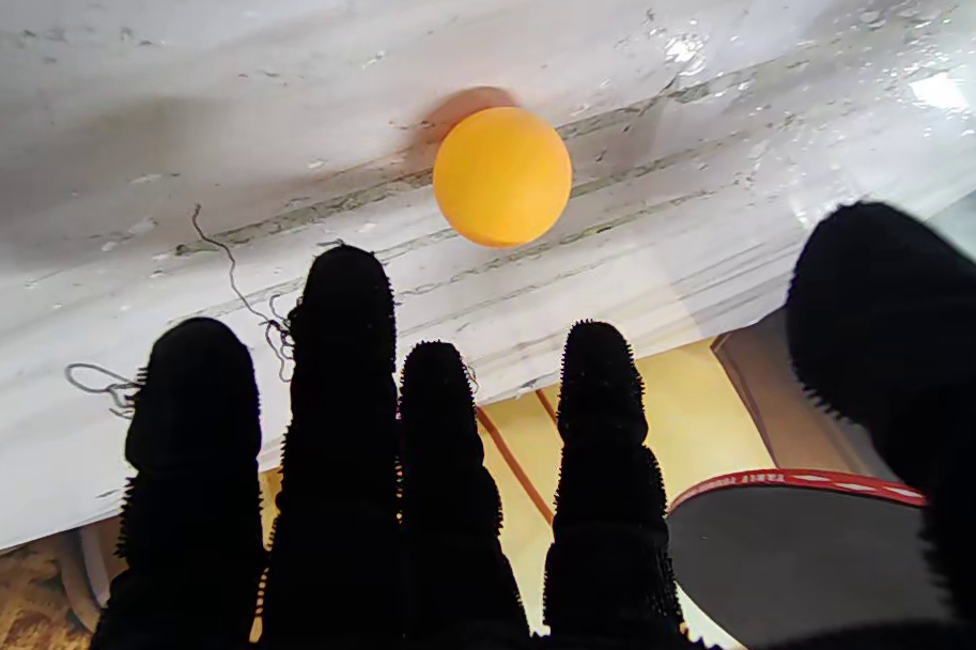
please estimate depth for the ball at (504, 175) about 0.154m
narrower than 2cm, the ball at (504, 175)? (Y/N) N
